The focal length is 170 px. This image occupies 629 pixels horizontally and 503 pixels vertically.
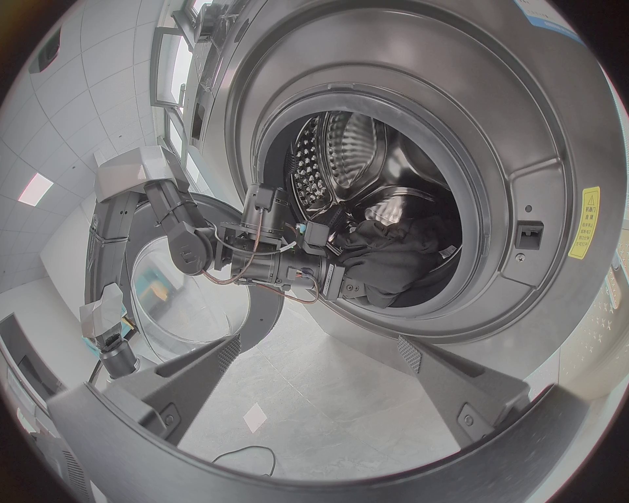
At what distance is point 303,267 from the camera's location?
0.209m

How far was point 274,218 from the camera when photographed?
0.190 metres

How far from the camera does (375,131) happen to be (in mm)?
331

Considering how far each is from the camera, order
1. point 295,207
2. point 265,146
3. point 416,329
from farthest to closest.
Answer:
point 295,207 → point 416,329 → point 265,146

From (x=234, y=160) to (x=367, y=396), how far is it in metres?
0.655

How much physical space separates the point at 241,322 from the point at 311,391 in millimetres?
345

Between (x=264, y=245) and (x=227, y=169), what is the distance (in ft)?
0.700

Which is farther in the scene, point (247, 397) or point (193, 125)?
point (247, 397)

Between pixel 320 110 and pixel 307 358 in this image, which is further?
pixel 307 358

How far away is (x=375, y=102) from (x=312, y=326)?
759 millimetres

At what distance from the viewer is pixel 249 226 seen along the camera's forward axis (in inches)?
7.33

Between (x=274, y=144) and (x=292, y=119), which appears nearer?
(x=292, y=119)

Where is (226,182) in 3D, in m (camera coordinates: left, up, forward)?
(0.196, 0.152, 0.335)

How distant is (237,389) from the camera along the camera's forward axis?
1.837 ft

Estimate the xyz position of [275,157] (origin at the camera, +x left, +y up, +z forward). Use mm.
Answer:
(56, 131, 216)

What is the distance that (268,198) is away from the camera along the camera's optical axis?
181 millimetres

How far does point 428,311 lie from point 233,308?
1.251 ft

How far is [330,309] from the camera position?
412 mm

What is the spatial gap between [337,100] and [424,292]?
0.252 metres

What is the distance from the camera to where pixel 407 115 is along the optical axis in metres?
0.085

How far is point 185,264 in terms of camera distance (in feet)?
0.562

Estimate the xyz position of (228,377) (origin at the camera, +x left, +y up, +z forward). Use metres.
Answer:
(0.412, -0.600, 0.632)

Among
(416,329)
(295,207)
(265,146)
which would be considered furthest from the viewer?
(295,207)
